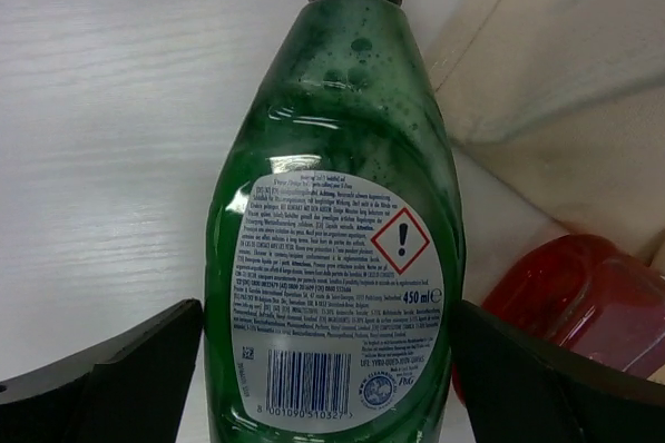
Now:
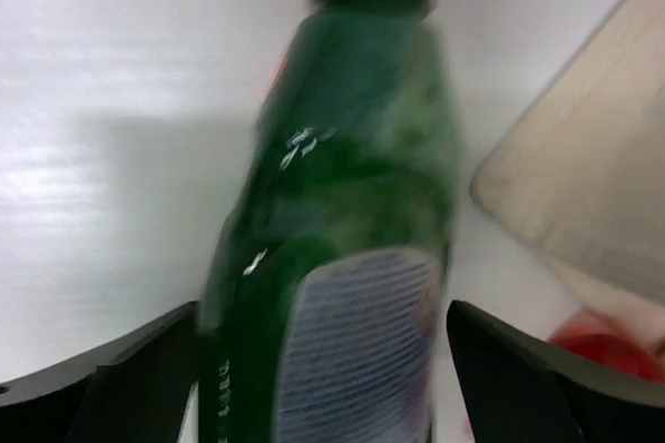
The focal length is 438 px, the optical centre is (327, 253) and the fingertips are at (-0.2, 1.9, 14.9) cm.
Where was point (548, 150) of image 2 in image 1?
[463, 59]
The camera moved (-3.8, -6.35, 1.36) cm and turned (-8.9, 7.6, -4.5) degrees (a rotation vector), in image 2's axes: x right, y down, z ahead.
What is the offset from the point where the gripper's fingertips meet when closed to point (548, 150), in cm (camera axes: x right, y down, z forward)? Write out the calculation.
Same point in image 1: (463, 59)
Lens distortion: small
With the camera's turn undone = (463, 59) rotated by (8.9, -7.6, 4.5) degrees = (428, -10)
Parallax in y = -10 - 150 = -160 px
Pixels from centre = -10 - 253 = -263 px
Depth = (focal length × move down - pixels from centre × move ahead) / parallax = (438 × (-6.35) - (-263) × 1.36) / (-160) = (-2781.3 - (-357.68)) / (-160) = -2423.62 / (-160) = 15.1 cm
Right of the camera = (x - centre x) × depth / focal length = (548 - 327) × 15.1 / 438 = 7.6 cm
Down from the camera = (y - centre y) × depth / focal length = (150 - 253) × 15.1 / 438 = -3.6 cm
From the fingertips = (right, down, depth) - fingertips = (7.6, -3.6, 15.1) - (-0.2, 1.9, 14.9) = (7.8, -5.5, 0.2) cm
Is that point where the fingertips would close? no
